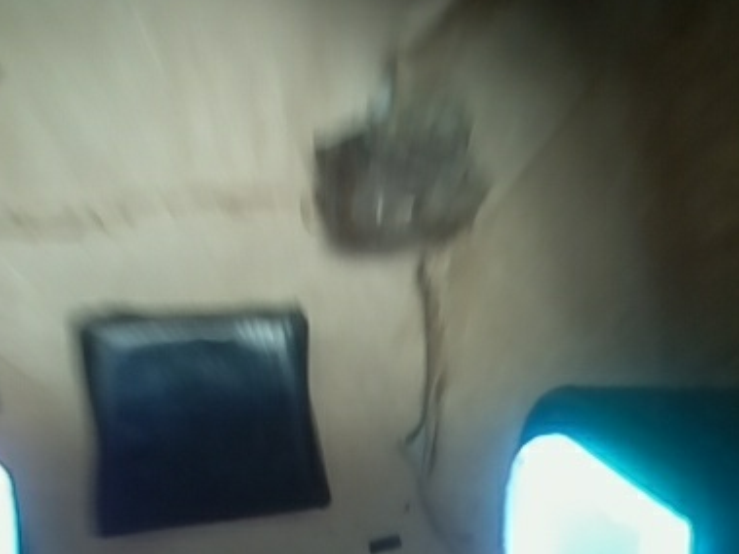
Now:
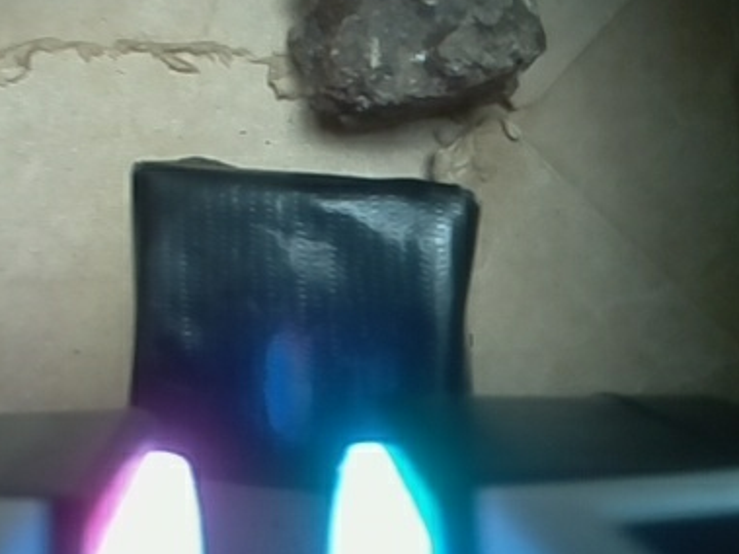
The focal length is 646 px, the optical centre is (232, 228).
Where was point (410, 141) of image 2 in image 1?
[404, 258]
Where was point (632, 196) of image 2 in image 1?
[561, 278]
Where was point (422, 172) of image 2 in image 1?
[412, 278]
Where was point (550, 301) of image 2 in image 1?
[511, 357]
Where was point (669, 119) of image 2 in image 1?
[582, 223]
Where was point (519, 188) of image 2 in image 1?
[481, 280]
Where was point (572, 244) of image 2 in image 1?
[522, 316]
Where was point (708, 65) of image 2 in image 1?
[606, 182]
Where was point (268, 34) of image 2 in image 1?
[298, 184]
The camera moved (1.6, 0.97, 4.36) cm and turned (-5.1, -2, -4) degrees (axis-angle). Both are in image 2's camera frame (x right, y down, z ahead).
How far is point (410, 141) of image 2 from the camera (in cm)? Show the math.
Match in image 1: (404, 258)
Lens distortion: small
Without the rotation = (404, 258) rotated by (5.1, 2, 4) degrees = (428, 213)
Parallax in y = 213 - 141 = 72 px
Pixels from centre = 213 - 228 = -15 px
Depth = (focal length * move down - pixels from centre * move ahead) / parallax = (646 * 0.97 - (-15) * 4.36) / 72 = (626.62 - (-65.4)) / 72 = 692.02 / 72 = 9.6 cm
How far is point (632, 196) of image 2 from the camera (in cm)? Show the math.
Match in image 1: (561, 278)
Lens distortion: too large to triangulate
Estimated depth ≈ 10.3 cm
